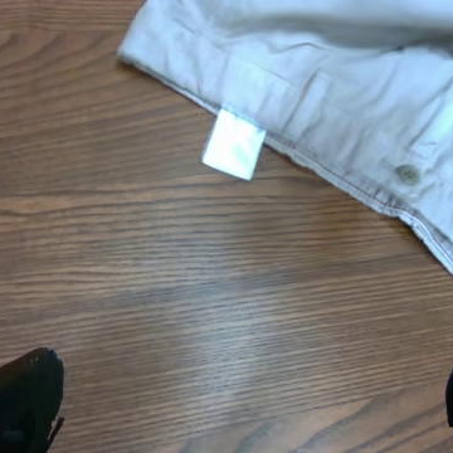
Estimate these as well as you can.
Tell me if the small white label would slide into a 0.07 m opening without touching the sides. yes
